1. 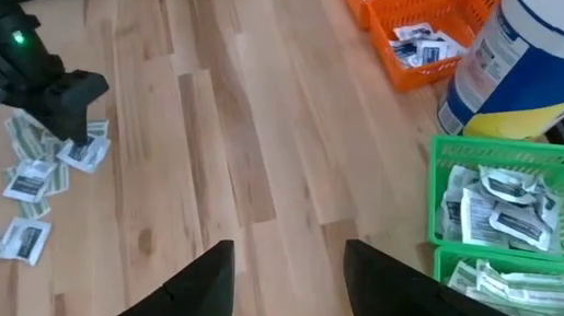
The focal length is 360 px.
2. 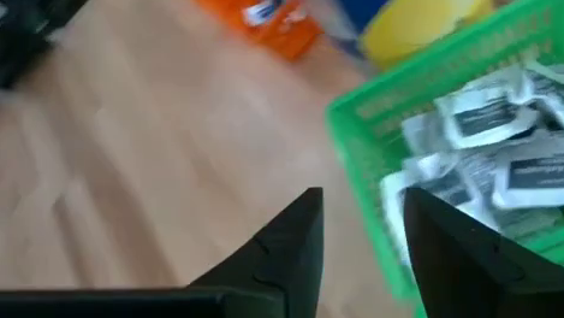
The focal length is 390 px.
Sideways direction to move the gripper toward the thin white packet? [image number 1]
right

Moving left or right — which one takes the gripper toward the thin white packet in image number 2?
right

